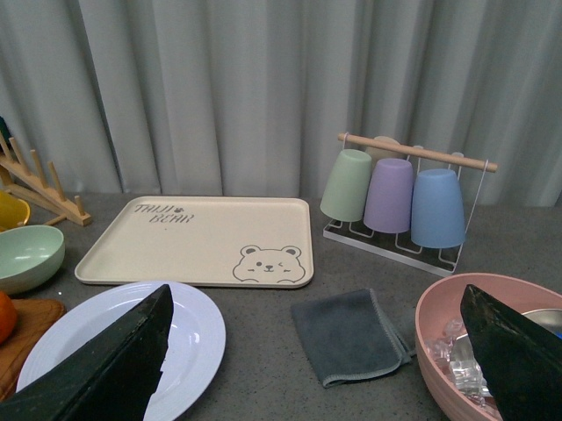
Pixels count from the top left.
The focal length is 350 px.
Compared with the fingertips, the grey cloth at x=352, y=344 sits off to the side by 80 mm to the right.
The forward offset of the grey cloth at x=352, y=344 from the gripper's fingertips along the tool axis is 222 mm.
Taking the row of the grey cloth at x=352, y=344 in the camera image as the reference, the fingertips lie above it.
